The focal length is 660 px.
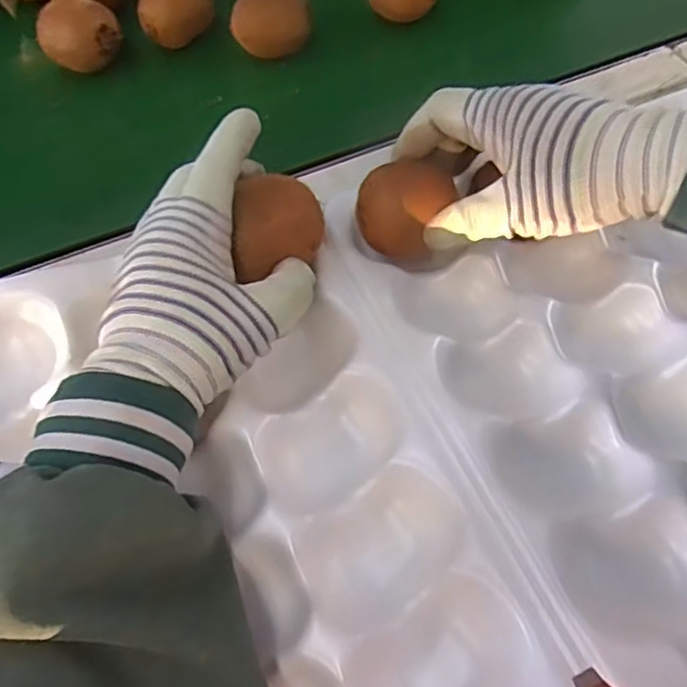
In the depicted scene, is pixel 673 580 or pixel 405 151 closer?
pixel 673 580

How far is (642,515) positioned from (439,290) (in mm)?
152

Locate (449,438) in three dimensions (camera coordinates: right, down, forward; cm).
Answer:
(4.6, 4.2, 28.6)

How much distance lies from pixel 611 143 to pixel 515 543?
174mm

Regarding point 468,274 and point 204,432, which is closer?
point 204,432

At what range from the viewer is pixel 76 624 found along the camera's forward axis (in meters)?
0.205

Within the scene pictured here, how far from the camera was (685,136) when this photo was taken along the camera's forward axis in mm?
272

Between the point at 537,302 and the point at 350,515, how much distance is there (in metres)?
0.152

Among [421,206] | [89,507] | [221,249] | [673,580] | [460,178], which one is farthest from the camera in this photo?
[460,178]

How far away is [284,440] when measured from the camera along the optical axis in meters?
0.305

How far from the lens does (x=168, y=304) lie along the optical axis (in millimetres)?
279

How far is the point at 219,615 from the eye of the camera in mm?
237

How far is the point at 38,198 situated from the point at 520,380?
1.739ft

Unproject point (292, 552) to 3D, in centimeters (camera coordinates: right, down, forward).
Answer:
(-2.1, 8.7, 27.3)

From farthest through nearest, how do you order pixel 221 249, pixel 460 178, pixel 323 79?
pixel 323 79 > pixel 460 178 > pixel 221 249

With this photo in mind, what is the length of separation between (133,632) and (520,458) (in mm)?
174

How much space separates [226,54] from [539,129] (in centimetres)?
31.7

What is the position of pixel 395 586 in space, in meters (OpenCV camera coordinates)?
(0.021, 0.099, 0.264)

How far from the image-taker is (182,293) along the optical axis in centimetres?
28.1

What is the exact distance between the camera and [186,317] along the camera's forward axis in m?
0.279

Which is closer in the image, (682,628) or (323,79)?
(682,628)

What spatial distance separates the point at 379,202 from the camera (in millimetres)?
348

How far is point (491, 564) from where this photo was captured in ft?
0.833
